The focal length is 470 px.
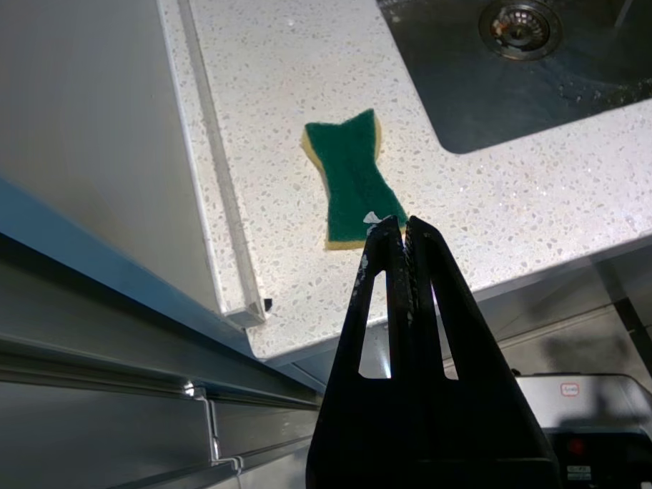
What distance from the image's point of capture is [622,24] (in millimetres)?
636

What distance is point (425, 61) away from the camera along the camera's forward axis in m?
0.645

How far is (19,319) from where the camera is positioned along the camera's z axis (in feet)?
0.526

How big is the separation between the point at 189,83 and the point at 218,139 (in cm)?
4.2

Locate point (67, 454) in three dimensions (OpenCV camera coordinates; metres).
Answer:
(-0.097, 0.079, 0.180)

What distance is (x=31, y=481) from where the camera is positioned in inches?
6.31

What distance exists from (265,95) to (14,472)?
0.298m

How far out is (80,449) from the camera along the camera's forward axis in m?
0.189

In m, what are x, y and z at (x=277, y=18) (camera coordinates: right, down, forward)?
(-0.041, -0.194, 0.406)

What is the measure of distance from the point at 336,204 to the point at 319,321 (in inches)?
3.18

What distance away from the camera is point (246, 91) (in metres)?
0.379

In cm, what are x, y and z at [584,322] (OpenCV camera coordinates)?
(60.5, 18.3, 103.9)

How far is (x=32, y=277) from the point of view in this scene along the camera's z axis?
169 mm

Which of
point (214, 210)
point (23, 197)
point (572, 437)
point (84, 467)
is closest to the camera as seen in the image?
point (23, 197)

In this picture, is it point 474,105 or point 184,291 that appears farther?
point 474,105

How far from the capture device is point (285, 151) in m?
0.354

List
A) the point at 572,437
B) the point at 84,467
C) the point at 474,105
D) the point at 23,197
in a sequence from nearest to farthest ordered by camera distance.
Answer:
the point at 23,197, the point at 84,467, the point at 474,105, the point at 572,437

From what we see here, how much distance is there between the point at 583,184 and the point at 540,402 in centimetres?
66.1

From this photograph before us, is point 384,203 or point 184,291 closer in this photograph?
point 184,291

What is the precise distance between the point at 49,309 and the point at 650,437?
0.951 metres

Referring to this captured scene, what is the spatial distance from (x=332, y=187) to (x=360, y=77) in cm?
10.5

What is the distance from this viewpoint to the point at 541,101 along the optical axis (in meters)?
0.607

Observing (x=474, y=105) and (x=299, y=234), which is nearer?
(x=299, y=234)
